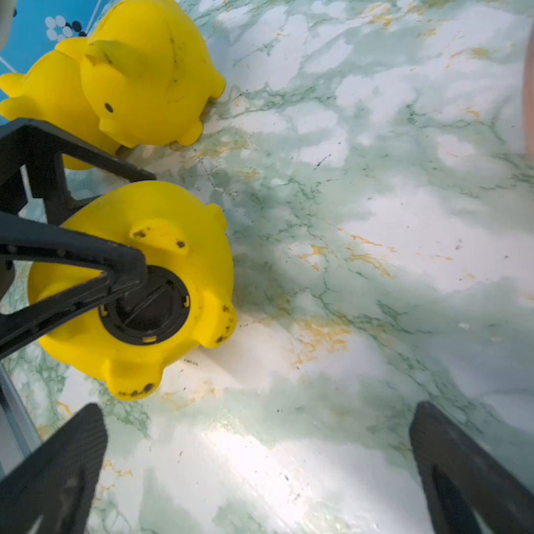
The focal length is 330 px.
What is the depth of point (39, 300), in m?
0.138
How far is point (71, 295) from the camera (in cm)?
13.7
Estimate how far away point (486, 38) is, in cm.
20.6
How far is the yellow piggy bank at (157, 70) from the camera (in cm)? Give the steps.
True span ≈ 10.8 cm
Edge pixels: (91, 107), (205, 45)
Span in the image = √((205 - 91)² + (107 - 45)²) = 130 px
Depth = focal length · true span / span in the image = 330 · 10.8 / 130 = 27.4 cm
